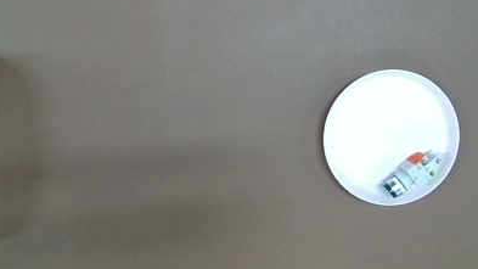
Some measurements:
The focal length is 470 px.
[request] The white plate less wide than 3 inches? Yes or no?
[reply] No.
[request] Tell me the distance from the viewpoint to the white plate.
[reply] 25.4 inches.
